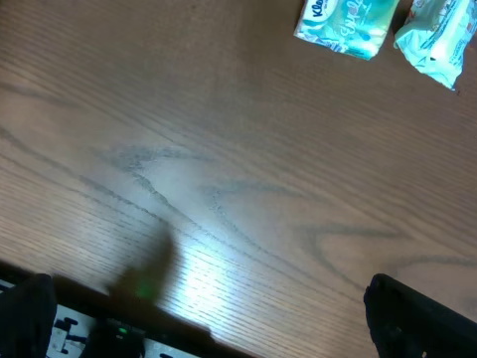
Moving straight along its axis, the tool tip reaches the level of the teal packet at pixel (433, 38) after 21 centimeters.
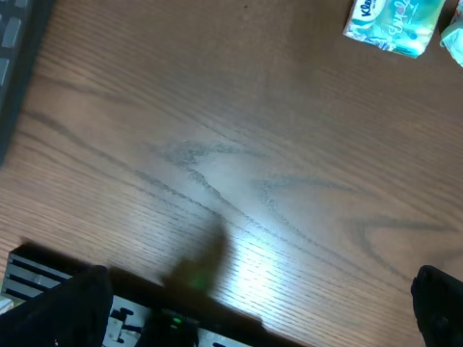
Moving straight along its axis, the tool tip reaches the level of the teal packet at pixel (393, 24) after 23 centimeters.
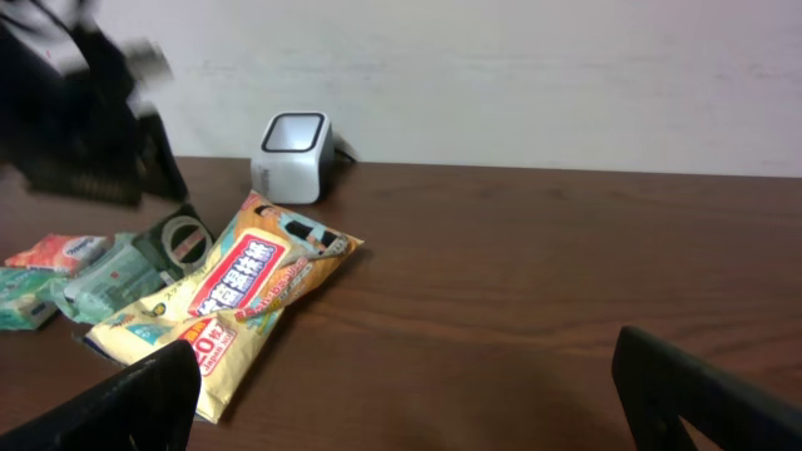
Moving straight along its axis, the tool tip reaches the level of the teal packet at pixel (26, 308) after 20 centimeters.
